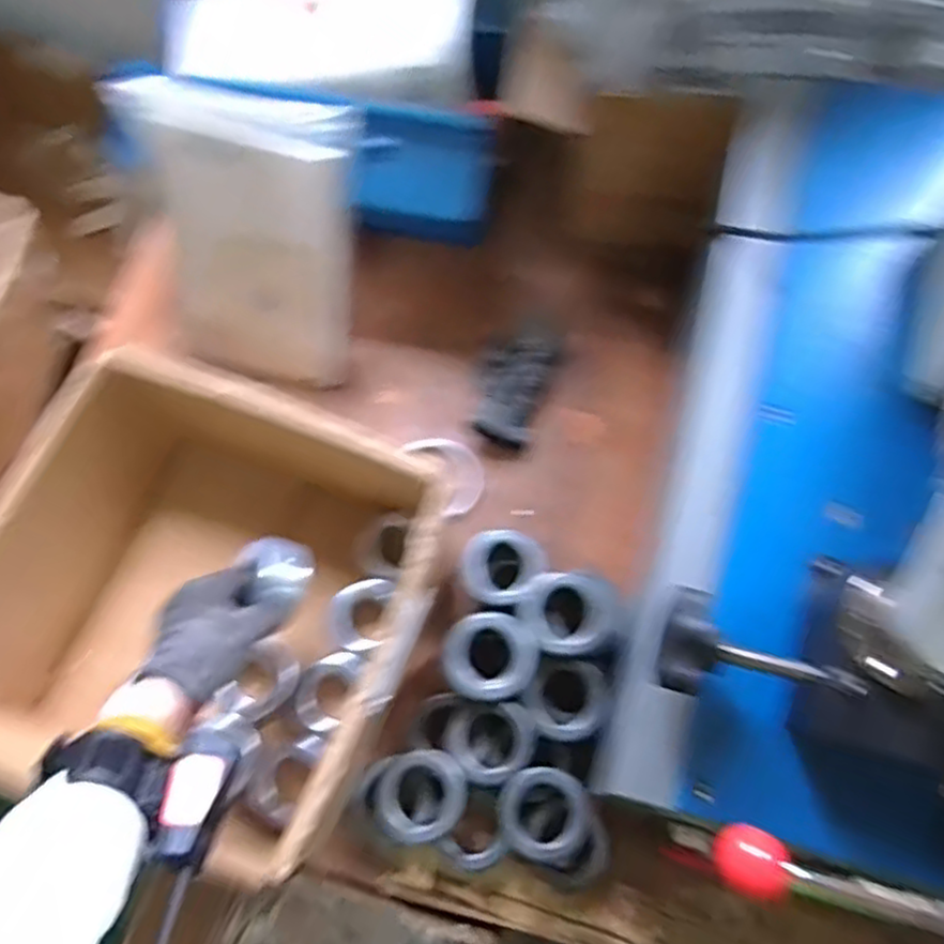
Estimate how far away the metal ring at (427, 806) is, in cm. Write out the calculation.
Edge pixels: (420, 749), (420, 844)
Actual size: about 7.6 cm
Apparent size = 844 - 749 = 95 px
Focal length: about 760 px
Depth = focal length * actual size / apparent size = 760 * 7.6 / 95 = 60.8 cm
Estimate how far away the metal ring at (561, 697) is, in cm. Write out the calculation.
Edge pixels: (524, 699), (610, 699)
Actual size: about 7.1 cm
Apparent size = 610 - 524 = 86 px
Depth = focal length * actual size / apparent size = 760 * 7.1 / 86 = 62.7 cm
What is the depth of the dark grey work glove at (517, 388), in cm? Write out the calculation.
Edge pixels: (540, 325), (491, 443)
Actual size: about 13.1 cm
Apparent size = sqrt((540 - 491)^2 + (443 - 325)^2) = 128 px
Depth = focal length * actual size / apparent size = 760 * 13.1 / 128 = 77.8 cm
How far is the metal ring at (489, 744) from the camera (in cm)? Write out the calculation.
Edge pixels: (442, 743), (536, 743)
Actual size: about 7.8 cm
Apparent size = 536 - 442 = 94 px
Depth = focal length * actual size / apparent size = 760 * 7.8 / 94 = 63.1 cm
